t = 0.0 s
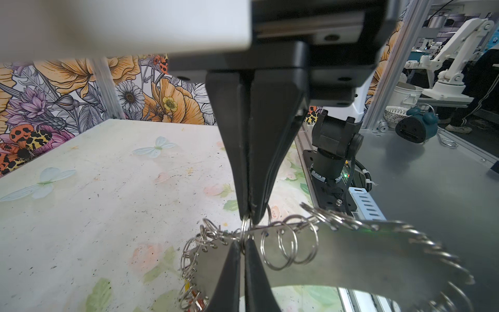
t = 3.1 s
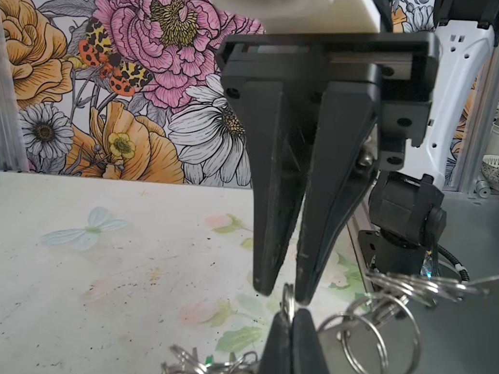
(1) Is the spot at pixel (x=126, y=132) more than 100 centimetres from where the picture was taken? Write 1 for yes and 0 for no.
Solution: 0
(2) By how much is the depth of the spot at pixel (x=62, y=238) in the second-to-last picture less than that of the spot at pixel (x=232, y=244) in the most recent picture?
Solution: 23.7 centimetres.
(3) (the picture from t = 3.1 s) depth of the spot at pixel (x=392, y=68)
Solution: 12.5 centimetres.
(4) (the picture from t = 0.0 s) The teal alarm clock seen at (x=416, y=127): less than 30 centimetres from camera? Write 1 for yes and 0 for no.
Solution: 0
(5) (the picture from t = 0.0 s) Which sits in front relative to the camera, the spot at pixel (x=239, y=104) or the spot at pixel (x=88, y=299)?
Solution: The spot at pixel (x=239, y=104).
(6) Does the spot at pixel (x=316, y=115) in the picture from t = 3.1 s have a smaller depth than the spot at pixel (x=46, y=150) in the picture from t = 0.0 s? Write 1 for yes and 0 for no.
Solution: 1
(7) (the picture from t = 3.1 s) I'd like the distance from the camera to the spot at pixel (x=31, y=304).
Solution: 43.1 centimetres.
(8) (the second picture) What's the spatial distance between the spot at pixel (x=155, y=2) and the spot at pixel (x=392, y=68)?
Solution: 63.6 centimetres.
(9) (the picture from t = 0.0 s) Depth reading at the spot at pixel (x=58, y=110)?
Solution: 54.7 centimetres.
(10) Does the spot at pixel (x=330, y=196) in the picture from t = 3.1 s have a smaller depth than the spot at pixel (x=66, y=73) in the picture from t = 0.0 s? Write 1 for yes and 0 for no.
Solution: 1
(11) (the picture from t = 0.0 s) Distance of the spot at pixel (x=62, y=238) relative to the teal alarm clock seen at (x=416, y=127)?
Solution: 90.0 centimetres.
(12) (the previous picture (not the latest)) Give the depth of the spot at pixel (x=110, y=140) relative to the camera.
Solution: 54.8 centimetres.
